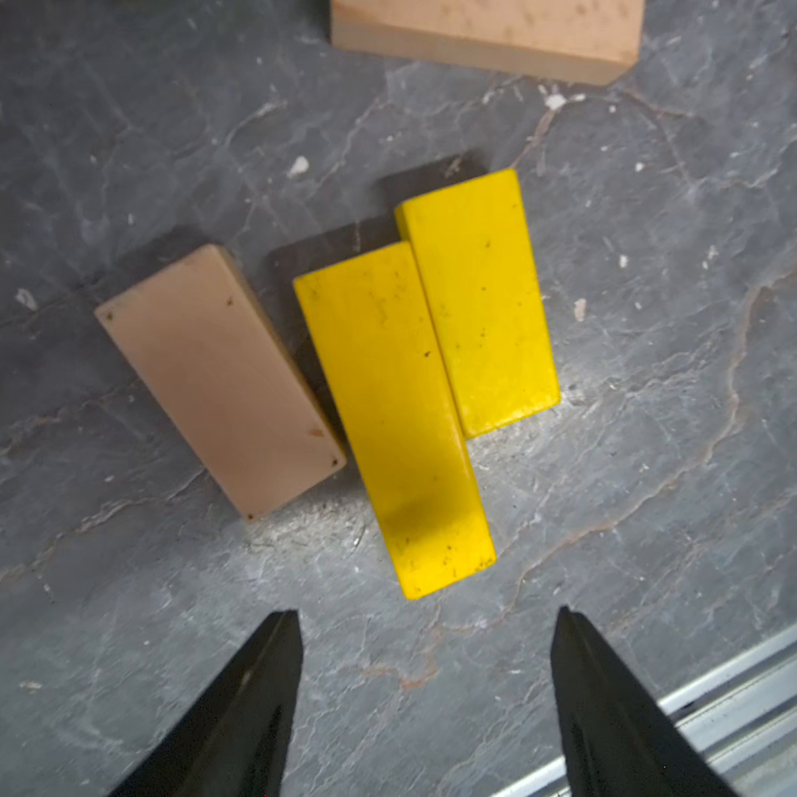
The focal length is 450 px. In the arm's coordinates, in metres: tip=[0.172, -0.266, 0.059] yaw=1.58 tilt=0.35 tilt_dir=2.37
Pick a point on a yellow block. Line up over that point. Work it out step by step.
Yellow block: pixel (364, 305)
Spot straight below the gripper: (395, 560)
Error right in the picture ≈ -0.007 m
Error up in the picture ≈ 0.064 m
Picture right, in the arm's axes = (cos(yaw), sin(yaw)) = (cos(1.58), sin(1.58)) = (-0.009, 1.000)
Picture up, in the arm's axes = (-sin(yaw), cos(yaw)) = (-1.000, -0.009)
Move = error right * picture right + error up * picture up = -0.007 * (-0.009, 1.000) + 0.064 * (-1.000, -0.009) = (-0.064, -0.008) m
Target = tip + move = (0.172, -0.266) + (-0.064, -0.008) = (0.108, -0.274) m
Length of the move = sqrt((-0.064)^2 + (-0.008)^2) = 0.064 m
Lined up to begin with (within 0.02 m)? 0.064 >= 0.02, so no
